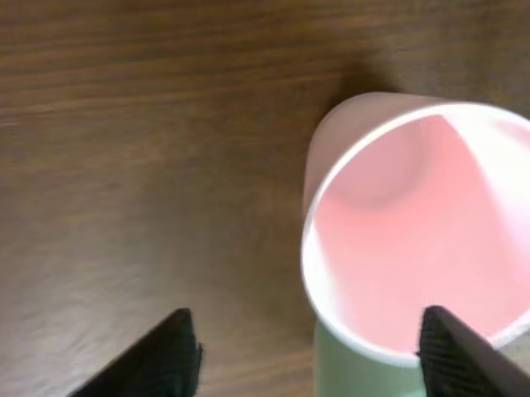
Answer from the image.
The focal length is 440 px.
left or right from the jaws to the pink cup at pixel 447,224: Right
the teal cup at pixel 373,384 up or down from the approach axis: Down
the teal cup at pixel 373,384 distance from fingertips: 2.3 inches
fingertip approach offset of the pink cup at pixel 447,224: 2.7 inches
